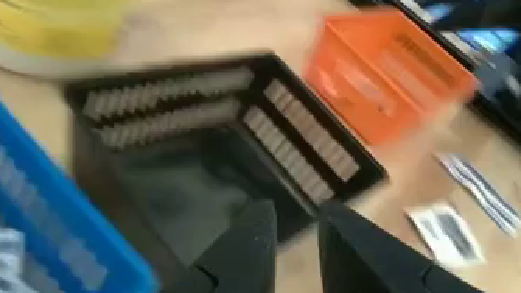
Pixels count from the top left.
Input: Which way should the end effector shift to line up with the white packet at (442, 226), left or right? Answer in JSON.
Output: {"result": "right"}
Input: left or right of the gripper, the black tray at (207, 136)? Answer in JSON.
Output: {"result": "left"}
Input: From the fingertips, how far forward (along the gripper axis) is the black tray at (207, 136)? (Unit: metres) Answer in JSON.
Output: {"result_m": 0.214}
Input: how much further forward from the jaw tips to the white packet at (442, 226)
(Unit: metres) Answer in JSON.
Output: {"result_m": 0.245}
